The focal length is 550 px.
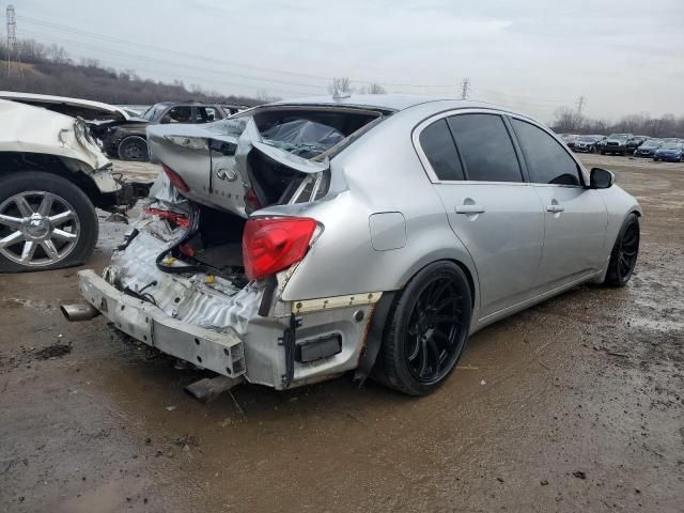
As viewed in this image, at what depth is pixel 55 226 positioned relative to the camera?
475 centimetres

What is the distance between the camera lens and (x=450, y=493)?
90.7 inches

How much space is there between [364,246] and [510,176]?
4.95 ft

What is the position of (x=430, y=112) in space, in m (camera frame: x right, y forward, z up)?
(0.51, 3.17, 0.83)

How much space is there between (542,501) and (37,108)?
519cm

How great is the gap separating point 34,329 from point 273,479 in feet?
7.55

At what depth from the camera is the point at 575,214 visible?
4059mm

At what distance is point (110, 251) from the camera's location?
18.7 feet

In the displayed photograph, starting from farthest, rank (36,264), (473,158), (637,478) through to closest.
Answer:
(36,264)
(473,158)
(637,478)

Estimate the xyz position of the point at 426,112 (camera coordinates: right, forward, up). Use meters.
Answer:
(0.49, 3.15, 0.83)

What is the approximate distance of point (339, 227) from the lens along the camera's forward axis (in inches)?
95.0

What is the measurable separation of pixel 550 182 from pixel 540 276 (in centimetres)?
70

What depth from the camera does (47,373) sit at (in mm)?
3125

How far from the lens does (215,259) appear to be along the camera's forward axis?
3.23 m

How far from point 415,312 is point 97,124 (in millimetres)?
13195

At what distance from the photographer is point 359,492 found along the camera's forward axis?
2.28 metres

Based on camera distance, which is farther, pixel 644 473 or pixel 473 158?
pixel 473 158

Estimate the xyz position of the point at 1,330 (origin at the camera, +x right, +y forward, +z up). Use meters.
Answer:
(-2.28, 3.66, -0.50)

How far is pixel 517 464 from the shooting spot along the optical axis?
8.25 feet

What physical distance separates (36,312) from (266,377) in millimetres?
2483

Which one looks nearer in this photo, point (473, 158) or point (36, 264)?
point (473, 158)

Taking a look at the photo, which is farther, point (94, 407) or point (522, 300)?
point (522, 300)

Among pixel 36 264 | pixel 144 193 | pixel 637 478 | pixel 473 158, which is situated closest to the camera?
pixel 637 478
